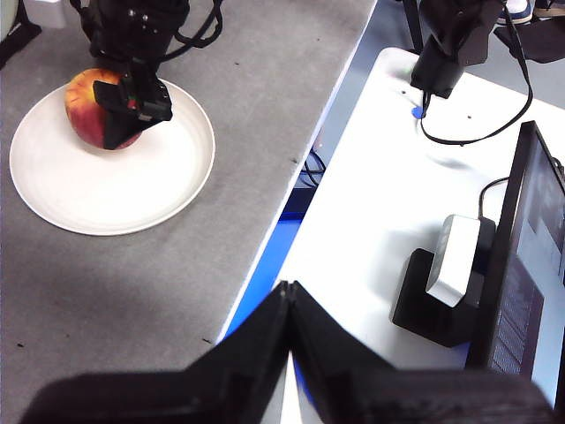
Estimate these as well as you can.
Which of the two, the surface at (238, 211) or the surface at (316, 61), is further from the camera?
(a) the surface at (316, 61)
(b) the surface at (238, 211)
a
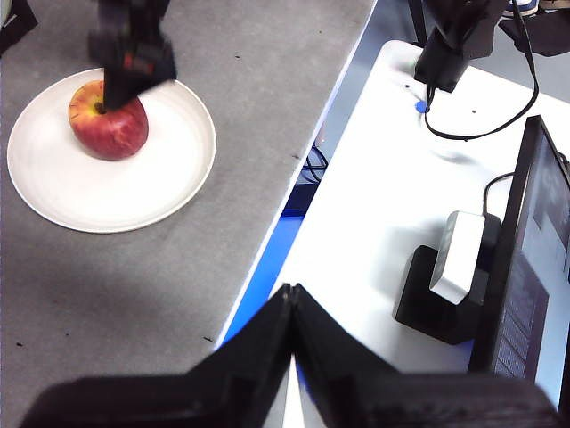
Which of the two, the surface at (240, 81) or the plate @ (168, 177), is further from the camera?
(a) the surface at (240, 81)
(b) the plate @ (168, 177)
a
